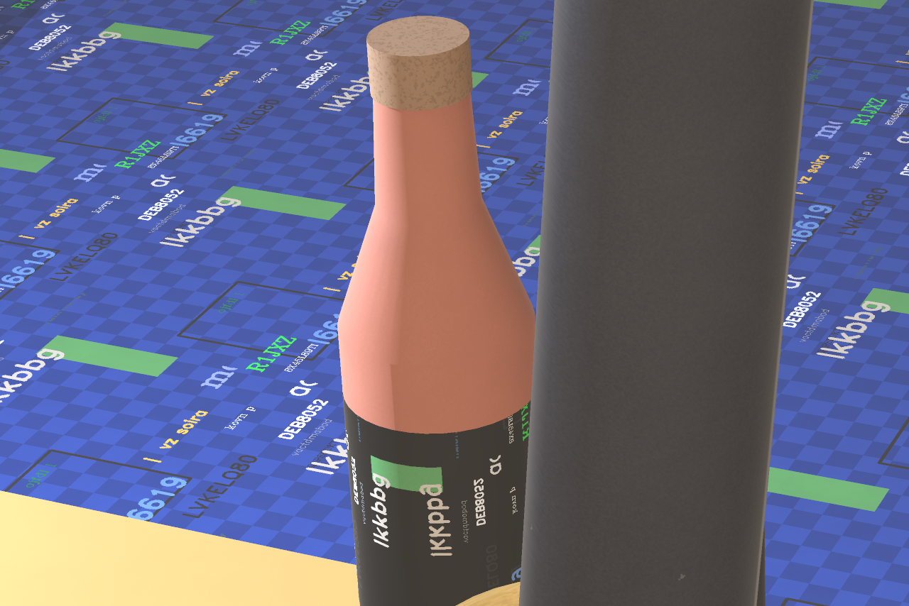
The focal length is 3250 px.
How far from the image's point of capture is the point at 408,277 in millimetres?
956

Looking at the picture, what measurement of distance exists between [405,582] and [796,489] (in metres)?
1.527

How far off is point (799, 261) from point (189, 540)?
5.725 ft

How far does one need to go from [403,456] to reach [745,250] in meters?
0.400

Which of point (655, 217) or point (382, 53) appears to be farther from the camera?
point (382, 53)

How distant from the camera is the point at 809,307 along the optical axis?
9.061 ft

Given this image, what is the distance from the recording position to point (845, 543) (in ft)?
7.957

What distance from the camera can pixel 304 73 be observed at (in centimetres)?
326.7

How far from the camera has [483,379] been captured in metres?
0.965

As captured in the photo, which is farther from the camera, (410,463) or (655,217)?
(410,463)

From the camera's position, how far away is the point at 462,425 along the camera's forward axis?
96.9 cm

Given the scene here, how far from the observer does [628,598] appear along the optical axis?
61.1 cm

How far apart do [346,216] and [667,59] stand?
240.8cm

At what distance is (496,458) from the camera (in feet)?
3.211

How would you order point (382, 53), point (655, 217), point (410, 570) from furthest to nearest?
point (410, 570) → point (382, 53) → point (655, 217)

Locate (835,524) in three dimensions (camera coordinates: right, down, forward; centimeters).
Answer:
(28.7, 16.7, 244.9)

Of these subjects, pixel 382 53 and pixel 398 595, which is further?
pixel 398 595

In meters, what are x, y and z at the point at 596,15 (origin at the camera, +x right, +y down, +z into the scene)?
(0.025, -0.051, 0.570)

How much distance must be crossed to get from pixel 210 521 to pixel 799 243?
0.655m

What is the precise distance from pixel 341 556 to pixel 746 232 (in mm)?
1879

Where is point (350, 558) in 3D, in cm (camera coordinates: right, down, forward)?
(-7.8, 19.3, 244.3)

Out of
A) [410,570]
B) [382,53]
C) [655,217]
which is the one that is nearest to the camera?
[655,217]

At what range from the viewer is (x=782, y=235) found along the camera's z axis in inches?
23.32
